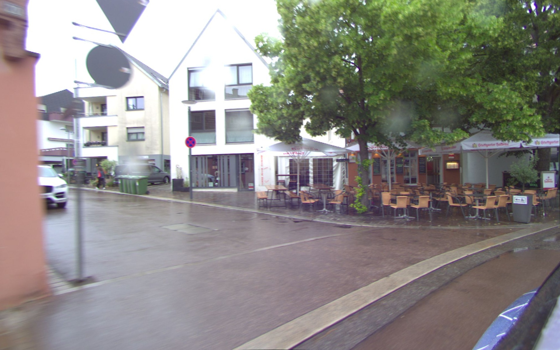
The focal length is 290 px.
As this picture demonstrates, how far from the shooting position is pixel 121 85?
410 cm

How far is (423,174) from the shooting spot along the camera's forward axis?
16912mm

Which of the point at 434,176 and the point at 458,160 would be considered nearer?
the point at 458,160

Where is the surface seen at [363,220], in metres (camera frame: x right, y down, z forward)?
(2.63, 1.41, 8.69)

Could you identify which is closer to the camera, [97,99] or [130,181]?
[130,181]

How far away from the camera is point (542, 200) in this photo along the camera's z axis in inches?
365

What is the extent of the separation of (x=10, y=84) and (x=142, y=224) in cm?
528

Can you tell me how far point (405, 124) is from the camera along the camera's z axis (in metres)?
9.33

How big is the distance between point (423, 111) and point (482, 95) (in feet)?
5.17

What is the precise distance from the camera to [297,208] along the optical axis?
11.7 metres

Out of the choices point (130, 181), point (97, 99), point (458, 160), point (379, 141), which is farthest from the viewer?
point (97, 99)

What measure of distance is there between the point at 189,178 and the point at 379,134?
43.0 feet

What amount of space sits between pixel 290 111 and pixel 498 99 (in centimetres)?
626

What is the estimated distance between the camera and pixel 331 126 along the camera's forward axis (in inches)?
441

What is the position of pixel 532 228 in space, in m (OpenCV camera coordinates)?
(6.86, 1.46, 7.76)

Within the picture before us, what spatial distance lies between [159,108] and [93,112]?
22.7ft

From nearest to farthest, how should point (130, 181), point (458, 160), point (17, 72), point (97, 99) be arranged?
1. point (17, 72)
2. point (458, 160)
3. point (130, 181)
4. point (97, 99)

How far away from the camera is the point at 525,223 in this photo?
26.0 feet

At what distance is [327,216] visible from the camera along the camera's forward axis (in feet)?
31.3

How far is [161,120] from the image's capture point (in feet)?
90.4

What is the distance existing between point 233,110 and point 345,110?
467 inches

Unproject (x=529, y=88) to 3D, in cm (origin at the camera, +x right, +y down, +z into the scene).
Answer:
(749, -236, 857)

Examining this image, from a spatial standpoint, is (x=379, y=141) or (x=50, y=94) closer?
(x=379, y=141)
